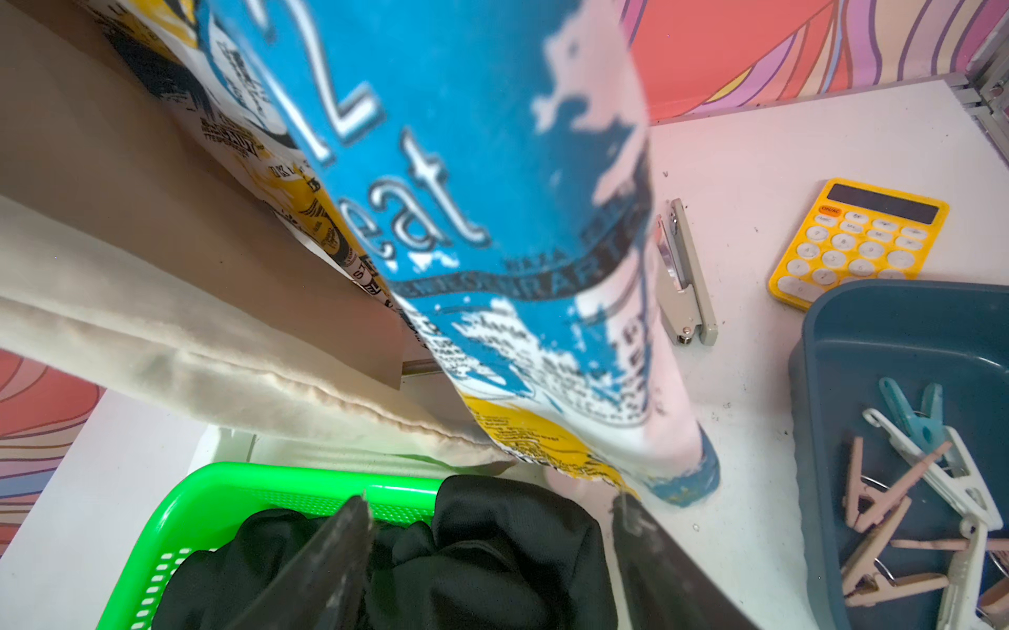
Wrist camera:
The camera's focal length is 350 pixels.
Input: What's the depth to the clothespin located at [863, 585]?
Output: about 22.8 centimeters
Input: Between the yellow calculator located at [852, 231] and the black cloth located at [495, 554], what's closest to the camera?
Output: the black cloth
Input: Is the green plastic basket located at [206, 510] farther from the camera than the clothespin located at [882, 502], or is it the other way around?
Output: the green plastic basket
